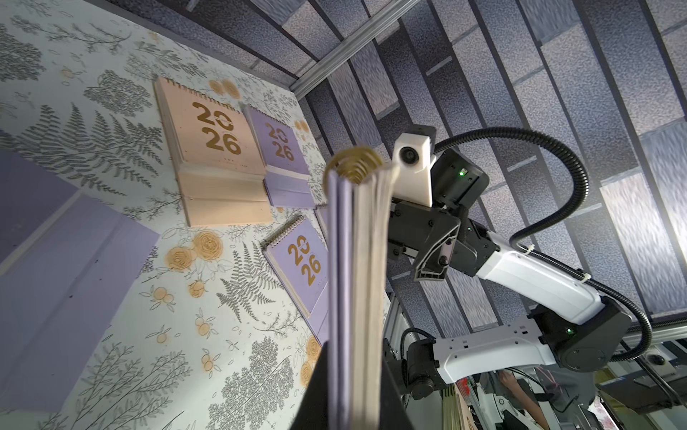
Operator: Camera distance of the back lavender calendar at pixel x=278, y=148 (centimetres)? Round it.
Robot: 55
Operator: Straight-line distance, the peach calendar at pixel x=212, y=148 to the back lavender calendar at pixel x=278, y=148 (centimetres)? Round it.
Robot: 18
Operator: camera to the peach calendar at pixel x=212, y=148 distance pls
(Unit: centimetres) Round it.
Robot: 38
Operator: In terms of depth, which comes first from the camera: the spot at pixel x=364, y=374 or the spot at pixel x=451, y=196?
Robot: spot at pixel x=364, y=374
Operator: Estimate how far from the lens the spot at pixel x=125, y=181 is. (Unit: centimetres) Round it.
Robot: 27
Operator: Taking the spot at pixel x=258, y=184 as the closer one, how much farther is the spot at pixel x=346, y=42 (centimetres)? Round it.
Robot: 27
